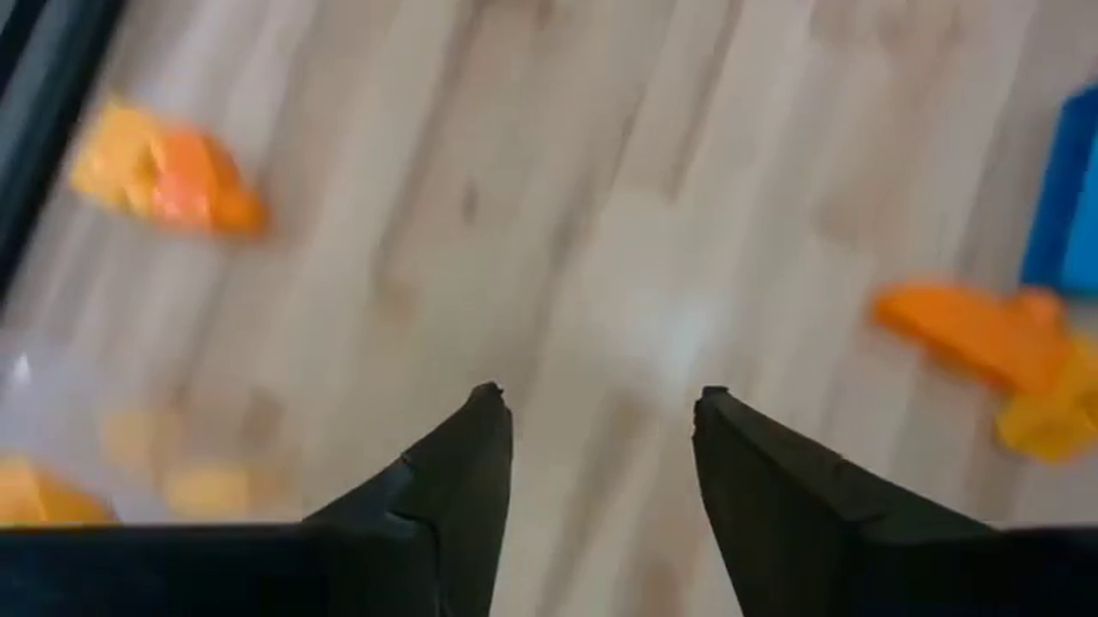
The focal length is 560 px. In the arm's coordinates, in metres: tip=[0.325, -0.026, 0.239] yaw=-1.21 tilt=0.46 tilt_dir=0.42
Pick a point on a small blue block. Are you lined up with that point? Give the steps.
Small blue block: pixel (1061, 254)
Spot straight below the gripper: (581, 385)
Offset right in the picture ≈ 0.278 m
Offset up in the picture ≈ 0.077 m
Picture right, in the arm's axes = (cos(yaw), sin(yaw)) = (cos(-1.21), sin(-1.21)) = (0.353, -0.936)
Picture up, in the arm's axes = (-sin(yaw), cos(yaw)) = (0.936, 0.353)
Move = offset right × picture right + offset up × picture up = 0.278 × (0.353, -0.936) + 0.077 × (0.936, 0.353) = (0.170, -0.233) m
Goal = tip + move = (0.325, -0.026) + (0.170, -0.233) = (0.495, -0.259) m
Length of the move = √(0.170² + (-0.233)²) = 0.288 m
Lined up (within 0.02 m)? 0.288 ≥ 0.02, so no
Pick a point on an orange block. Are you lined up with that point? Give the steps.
Orange block: pixel (997, 336)
Spot straight below the gripper: (581, 385)
Offset right in the picture ≈ 0.236 m
Offset up in the picture ≈ 0.028 m
Picture right, in the arm's axes = (cos(yaw), sin(yaw)) = (cos(-1.21), sin(-1.21)) = (0.353, -0.936)
Picture up, in the arm's axes = (-sin(yaw), cos(yaw)) = (0.936, 0.353)
Move = offset right × picture right + offset up × picture up = 0.236 × (0.353, -0.936) + 0.028 × (0.936, 0.353) = (0.110, -0.211) m
Goal = tip + move = (0.325, -0.026) + (0.110, -0.211) = (0.435, -0.237) m
Length of the move = √(0.110² + (-0.211)²) = 0.238 m
Lined up (within 0.02 m)? 0.238 ≥ 0.02, so no
